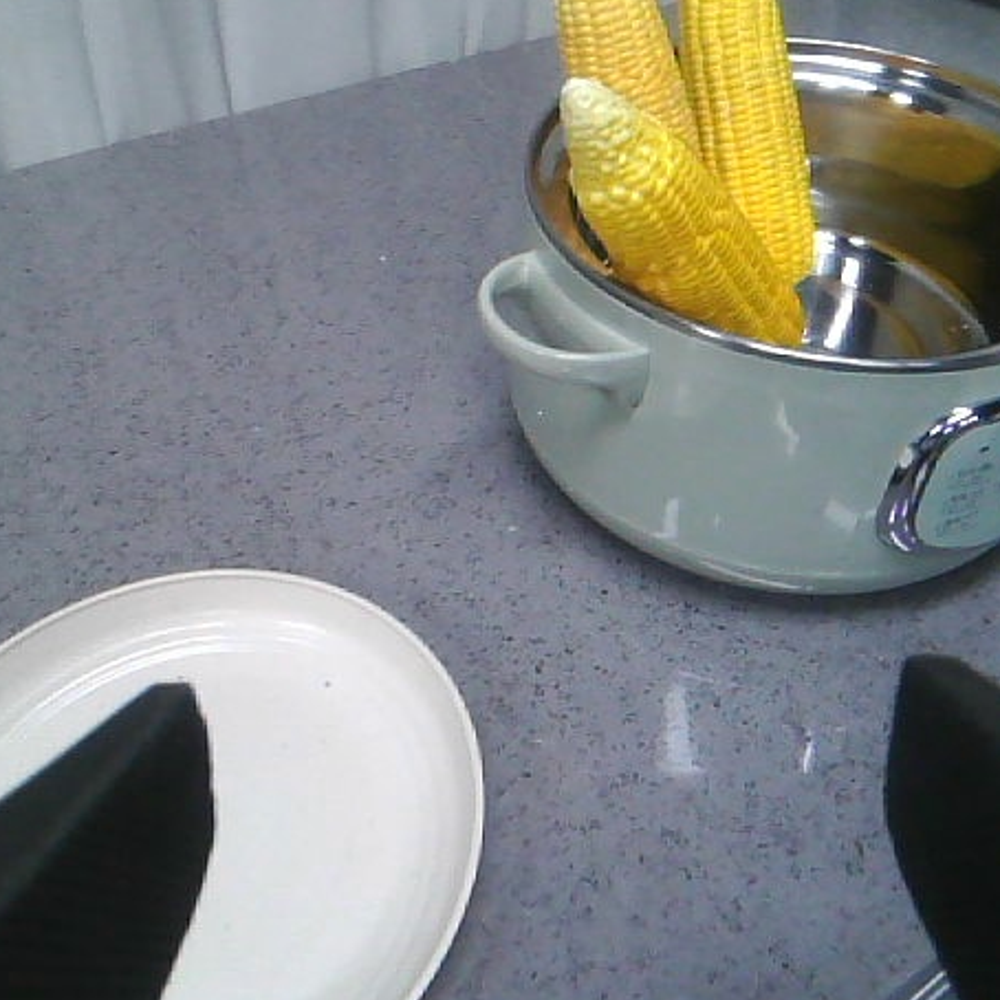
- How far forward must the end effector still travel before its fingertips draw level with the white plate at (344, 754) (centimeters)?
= 22.0
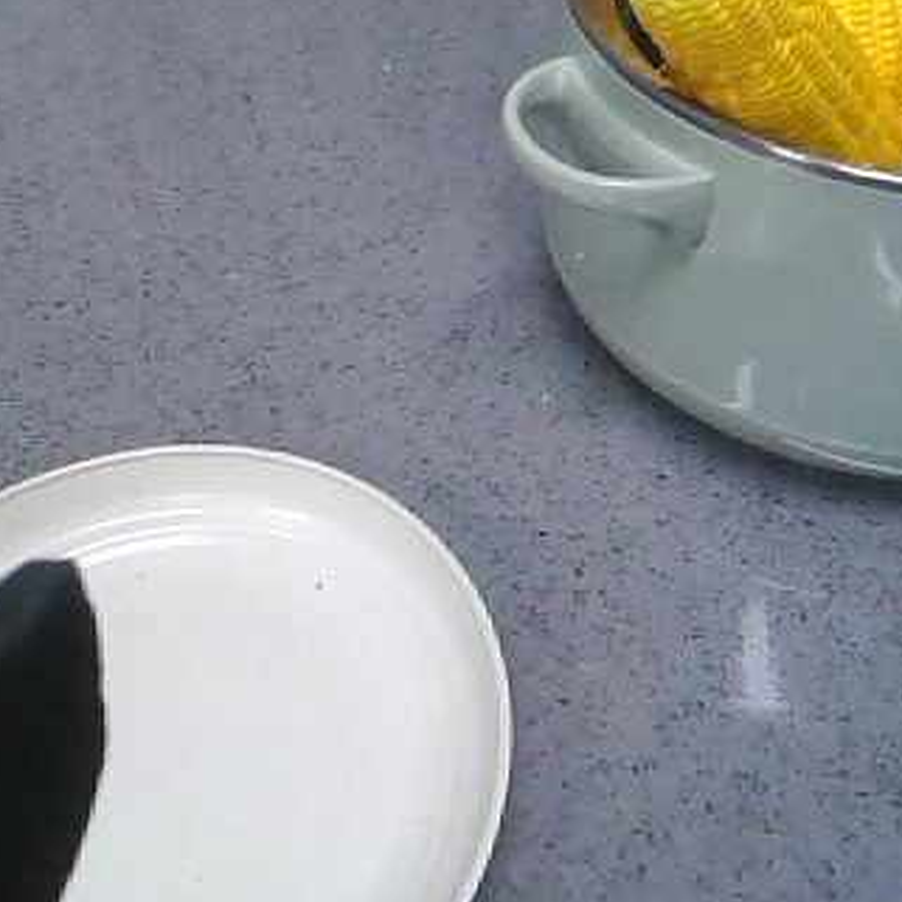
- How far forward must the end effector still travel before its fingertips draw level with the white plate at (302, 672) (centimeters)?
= 23.0
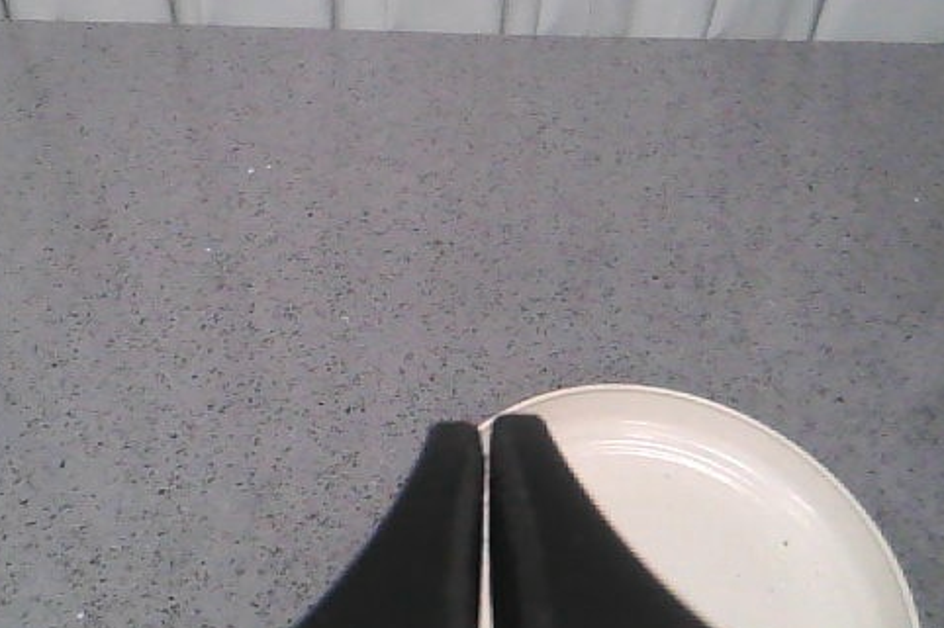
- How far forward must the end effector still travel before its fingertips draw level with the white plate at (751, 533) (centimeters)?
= 23.3
